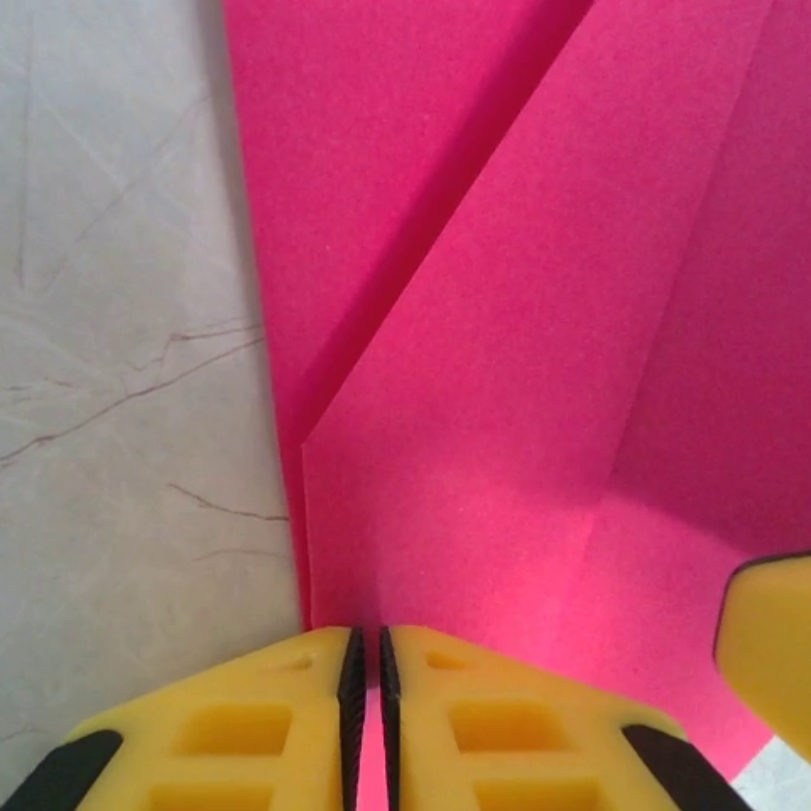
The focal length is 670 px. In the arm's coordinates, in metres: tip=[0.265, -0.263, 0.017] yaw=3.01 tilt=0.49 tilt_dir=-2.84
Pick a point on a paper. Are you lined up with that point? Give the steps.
Paper: pixel (634, 381)
Going straight down, the gripper lands at: (369, 658)
Offset right in the picture ≈ 0.042 m
Offset up in the picture ≈ 0.037 m
Picture right, in the arm's axes = (cos(yaw), sin(yaw)) = (cos(3.01), sin(3.01)) = (-0.991, 0.131)
Picture up, in the arm's axes = (-sin(yaw), cos(yaw)) = (-0.131, -0.991)
Move = offset right × picture right + offset up × picture up = 0.042 × (-0.991, 0.131) + 0.037 × (-0.131, -0.991) = (-0.046, -0.031) m
Goal = tip + move = (0.265, -0.263) + (-0.046, -0.031) = (0.219, -0.294) m
Length of the move = √((-0.046)² + (-0.031)²) = 0.055 m
Lined up (within 0.02 m)? 0.055 ≥ 0.02, so no
